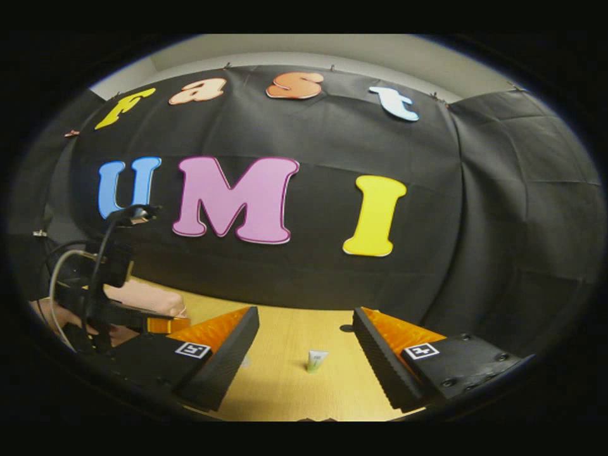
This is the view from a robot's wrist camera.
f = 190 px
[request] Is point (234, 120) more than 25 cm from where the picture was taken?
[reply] Yes
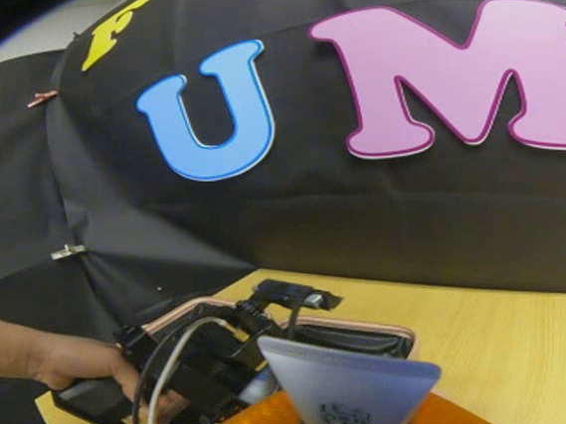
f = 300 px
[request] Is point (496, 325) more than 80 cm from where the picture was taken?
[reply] No
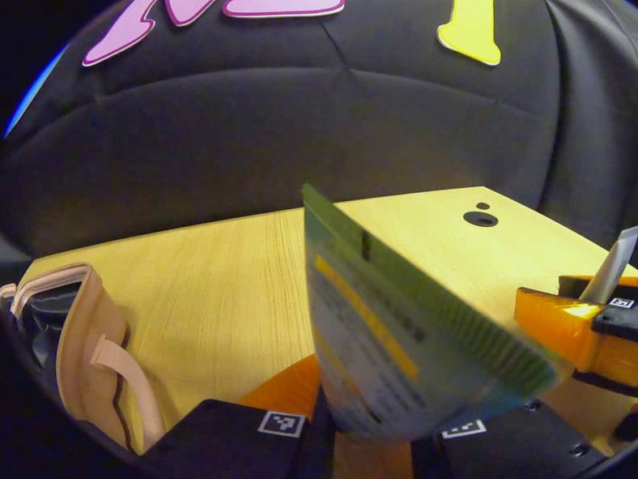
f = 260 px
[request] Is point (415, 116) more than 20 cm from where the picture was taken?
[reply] Yes
